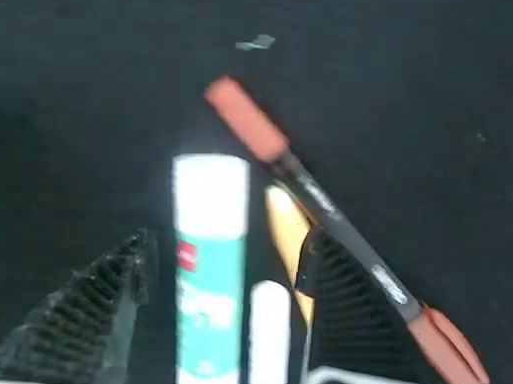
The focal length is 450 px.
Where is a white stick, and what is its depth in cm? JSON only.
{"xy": [267, 352], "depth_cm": 15.8}
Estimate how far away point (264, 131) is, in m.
0.136
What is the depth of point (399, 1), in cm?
13.2
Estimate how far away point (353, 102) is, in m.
0.140
